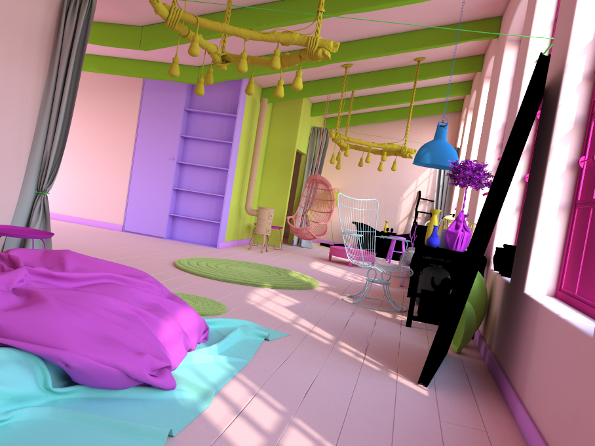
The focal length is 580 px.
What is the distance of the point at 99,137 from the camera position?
10.5 m

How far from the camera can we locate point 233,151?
10.1 meters

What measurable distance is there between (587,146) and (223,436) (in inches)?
113

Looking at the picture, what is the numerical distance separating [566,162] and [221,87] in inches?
293

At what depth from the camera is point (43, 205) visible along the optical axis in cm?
571

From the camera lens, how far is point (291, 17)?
696cm

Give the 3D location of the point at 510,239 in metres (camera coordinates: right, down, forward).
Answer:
(2.05, 0.16, 5.63)

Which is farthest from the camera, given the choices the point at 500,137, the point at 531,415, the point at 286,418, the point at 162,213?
the point at 162,213

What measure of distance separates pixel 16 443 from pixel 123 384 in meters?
0.62

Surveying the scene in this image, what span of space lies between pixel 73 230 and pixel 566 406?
8366 mm

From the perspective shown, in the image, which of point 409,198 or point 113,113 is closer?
point 113,113

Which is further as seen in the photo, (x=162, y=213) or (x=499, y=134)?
(x=162, y=213)

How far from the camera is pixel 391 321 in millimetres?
5888

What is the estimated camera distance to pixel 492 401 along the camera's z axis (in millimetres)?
3726

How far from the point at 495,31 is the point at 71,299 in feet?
24.5

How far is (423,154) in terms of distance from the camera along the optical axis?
6582 mm

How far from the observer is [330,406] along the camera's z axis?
3.16m

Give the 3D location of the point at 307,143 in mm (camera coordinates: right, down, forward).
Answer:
(214, -1802, 13243)

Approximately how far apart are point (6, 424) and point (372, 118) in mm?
13328

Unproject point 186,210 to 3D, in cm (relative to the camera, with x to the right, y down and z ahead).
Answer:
(-201, -22, 1048)

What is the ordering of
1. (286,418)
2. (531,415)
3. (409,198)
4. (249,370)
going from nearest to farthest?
(286,418), (531,415), (249,370), (409,198)

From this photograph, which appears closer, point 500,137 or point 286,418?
point 286,418

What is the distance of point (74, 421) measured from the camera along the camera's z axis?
2.44m
